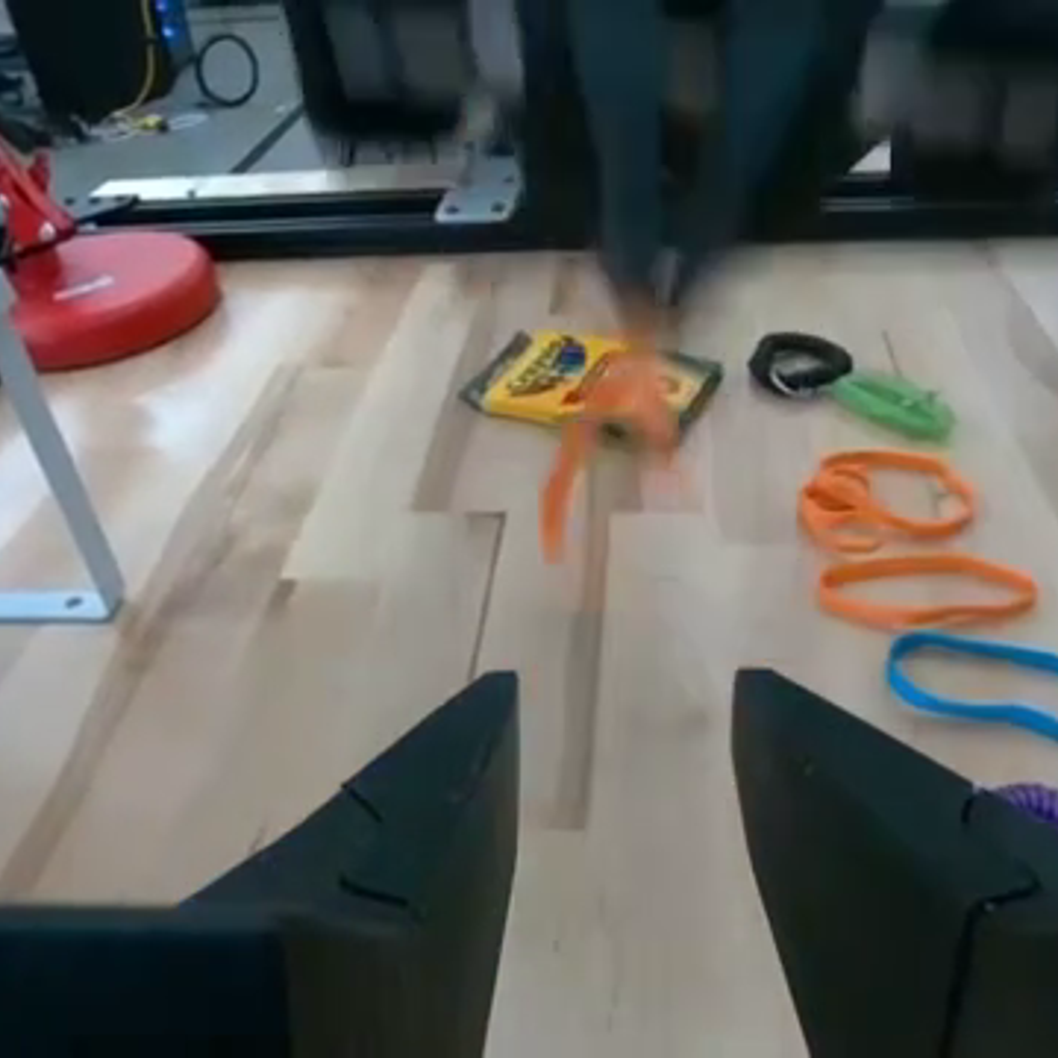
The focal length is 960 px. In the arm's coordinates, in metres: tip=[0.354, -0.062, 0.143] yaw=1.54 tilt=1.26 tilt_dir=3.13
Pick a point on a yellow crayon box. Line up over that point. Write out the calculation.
Yellow crayon box: at (586, 374)
Spot straight below the gripper: below the image
Offset right in the image ≈ 0.000 m
Offset up in the image ≈ 0.348 m
Image right, in the arm's axes = (cos(yaw), sin(yaw)) = (cos(1.54), sin(1.54)) = (0.031, 1.000)
Image up, in the arm's axes = (-sin(yaw), cos(yaw)) = (-1.000, 0.031)
Move = offset right × image right + offset up × image up = 0.000 × (0.031, 1.000) + 0.348 × (-1.000, 0.031) = (-0.348, 0.011) m
Target = tip + move = (0.354, -0.062) + (-0.348, 0.011) = (0.006, -0.051) m
Distance to move = √((-0.348)² + 0.011²) = 0.348 m
Lined up already (within 0.02 m)? 0.348 ≥ 0.02, so no
